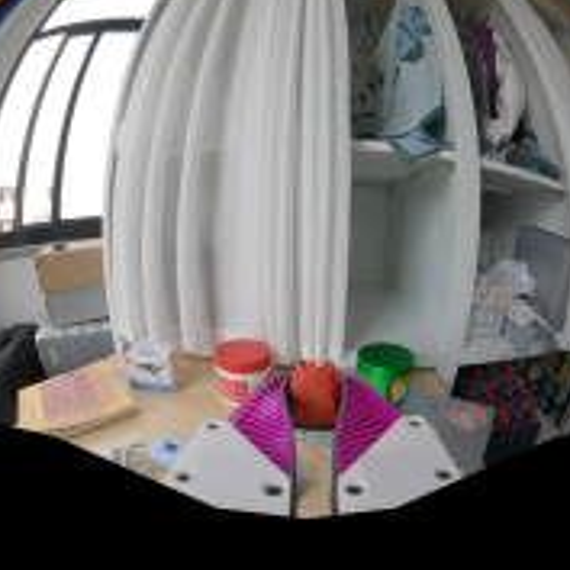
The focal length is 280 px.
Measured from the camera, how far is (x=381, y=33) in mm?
554

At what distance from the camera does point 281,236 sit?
445 millimetres

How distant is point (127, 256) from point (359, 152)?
0.496 meters

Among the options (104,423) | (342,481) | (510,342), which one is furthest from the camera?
(510,342)

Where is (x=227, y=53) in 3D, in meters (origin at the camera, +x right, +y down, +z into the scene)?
(-0.134, -0.476, 0.426)

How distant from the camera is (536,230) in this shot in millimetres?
501

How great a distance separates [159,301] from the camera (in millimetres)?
502

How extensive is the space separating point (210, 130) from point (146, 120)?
141 mm

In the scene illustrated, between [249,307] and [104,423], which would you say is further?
[249,307]

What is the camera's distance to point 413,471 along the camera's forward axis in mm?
63

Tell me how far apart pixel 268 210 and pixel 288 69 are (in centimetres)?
26.4

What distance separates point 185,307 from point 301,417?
41.9cm

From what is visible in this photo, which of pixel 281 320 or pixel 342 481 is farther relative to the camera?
pixel 281 320

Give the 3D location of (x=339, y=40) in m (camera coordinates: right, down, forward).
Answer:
(0.095, -0.466, 0.377)

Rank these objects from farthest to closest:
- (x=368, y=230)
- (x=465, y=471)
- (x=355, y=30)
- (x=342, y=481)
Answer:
(x=368, y=230) > (x=355, y=30) > (x=465, y=471) > (x=342, y=481)

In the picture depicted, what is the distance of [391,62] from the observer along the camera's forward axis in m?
0.544

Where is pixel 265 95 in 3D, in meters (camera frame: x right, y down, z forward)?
(-0.041, -0.335, 0.418)

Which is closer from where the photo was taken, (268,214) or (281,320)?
(268,214)

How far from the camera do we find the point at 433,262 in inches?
24.65

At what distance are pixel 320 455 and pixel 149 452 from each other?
0.756 feet

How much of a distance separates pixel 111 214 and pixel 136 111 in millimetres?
224

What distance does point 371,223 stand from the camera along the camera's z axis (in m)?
1.082

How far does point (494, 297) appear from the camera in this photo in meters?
0.494
